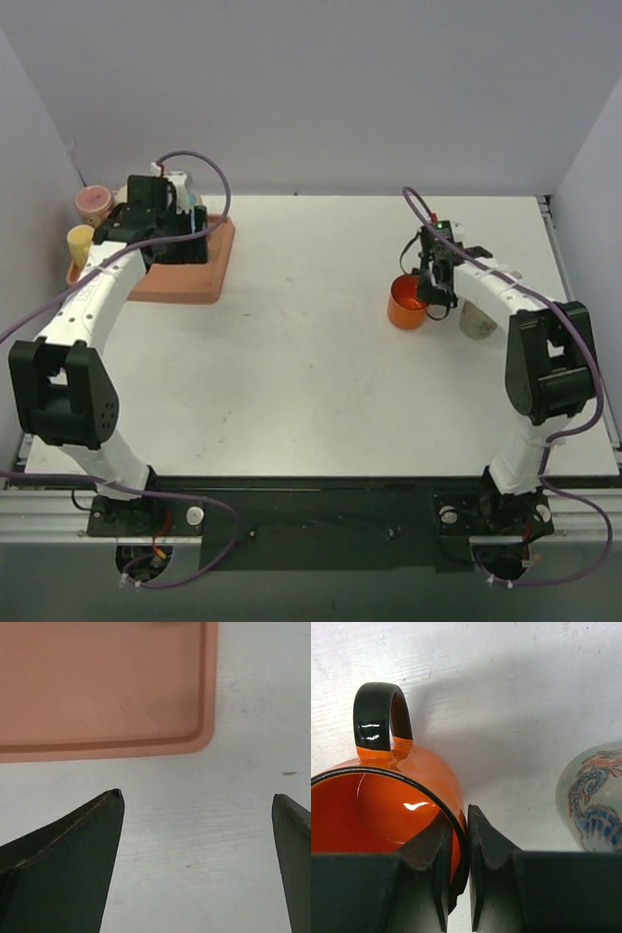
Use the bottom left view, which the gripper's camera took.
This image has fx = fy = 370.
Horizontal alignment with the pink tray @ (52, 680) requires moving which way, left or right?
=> left
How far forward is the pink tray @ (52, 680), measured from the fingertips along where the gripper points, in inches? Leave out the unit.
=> 5.9
